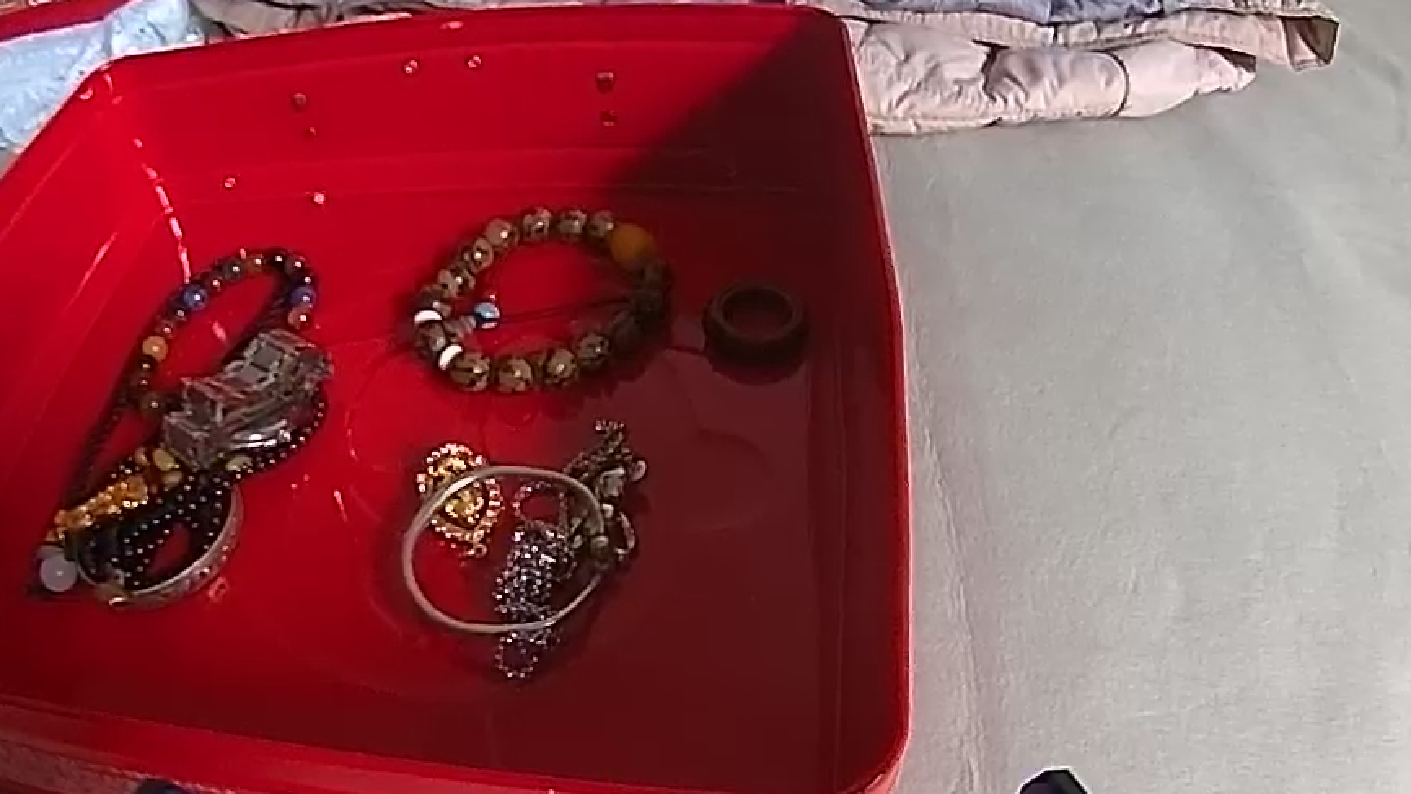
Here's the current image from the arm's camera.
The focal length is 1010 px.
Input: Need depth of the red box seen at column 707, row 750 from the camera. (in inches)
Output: 8.0 inches
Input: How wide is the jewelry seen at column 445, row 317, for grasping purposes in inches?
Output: 2.9 inches
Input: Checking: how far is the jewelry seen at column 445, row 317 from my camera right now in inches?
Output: 11.0 inches
